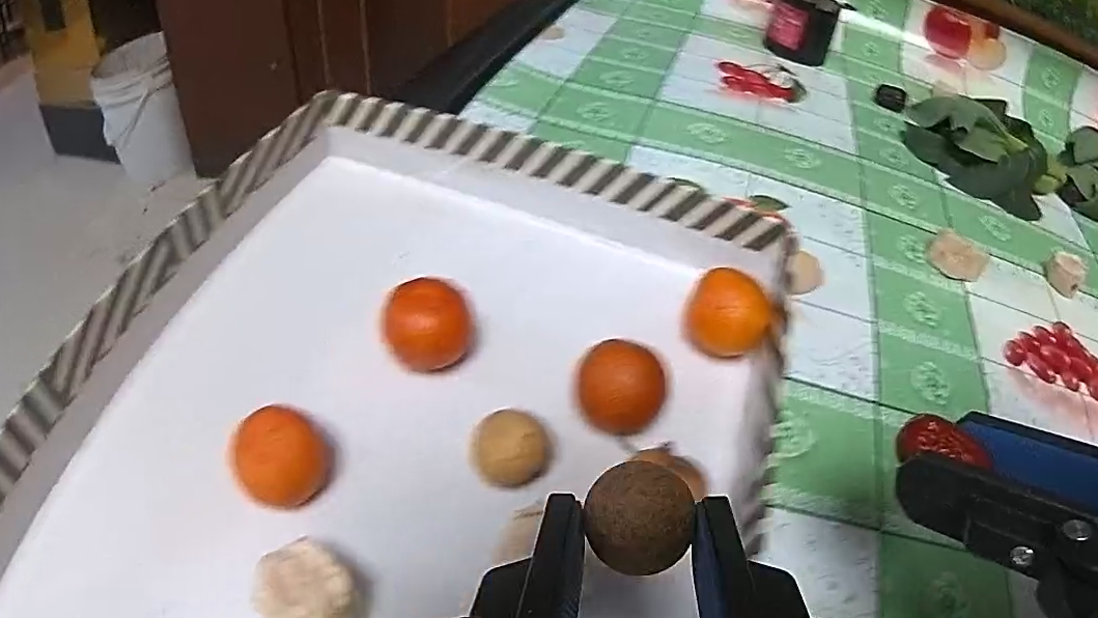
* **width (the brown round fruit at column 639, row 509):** 2 cm
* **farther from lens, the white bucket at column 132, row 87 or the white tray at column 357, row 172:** the white bucket
